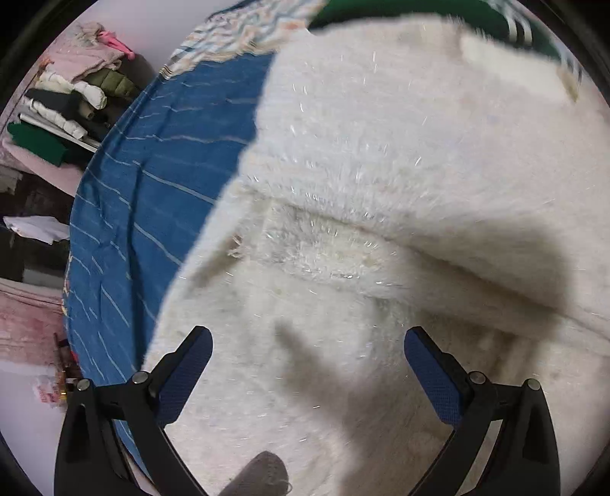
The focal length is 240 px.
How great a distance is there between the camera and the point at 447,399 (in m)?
0.062

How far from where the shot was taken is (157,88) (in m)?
0.403

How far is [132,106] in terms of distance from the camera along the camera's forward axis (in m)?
0.405

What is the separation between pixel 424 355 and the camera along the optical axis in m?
0.085

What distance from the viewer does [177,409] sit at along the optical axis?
67 millimetres

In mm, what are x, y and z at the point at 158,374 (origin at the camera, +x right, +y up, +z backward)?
(-53, -42, -68)

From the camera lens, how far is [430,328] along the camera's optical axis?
0.382ft

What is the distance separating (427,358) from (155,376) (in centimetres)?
10.7

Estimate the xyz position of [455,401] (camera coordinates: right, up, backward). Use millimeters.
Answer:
(52, -47, -56)

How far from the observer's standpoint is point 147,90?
1.329 ft

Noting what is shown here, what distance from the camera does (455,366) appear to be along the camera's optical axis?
2.74 inches

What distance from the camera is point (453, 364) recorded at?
0.233 feet

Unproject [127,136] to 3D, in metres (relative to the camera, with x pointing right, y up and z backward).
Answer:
(-0.415, 0.295, -0.383)

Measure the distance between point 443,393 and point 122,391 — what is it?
0.115 m
